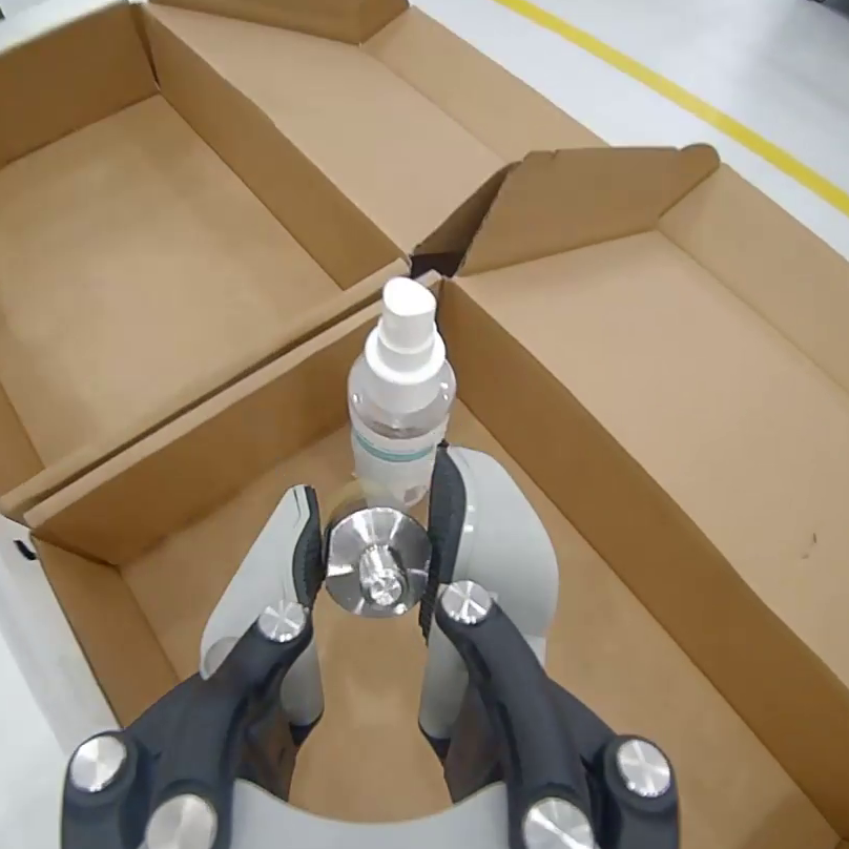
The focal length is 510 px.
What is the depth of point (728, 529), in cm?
19.4
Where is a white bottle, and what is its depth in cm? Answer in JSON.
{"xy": [402, 380], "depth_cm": 16.0}
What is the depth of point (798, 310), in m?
0.302
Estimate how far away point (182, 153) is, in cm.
35.8
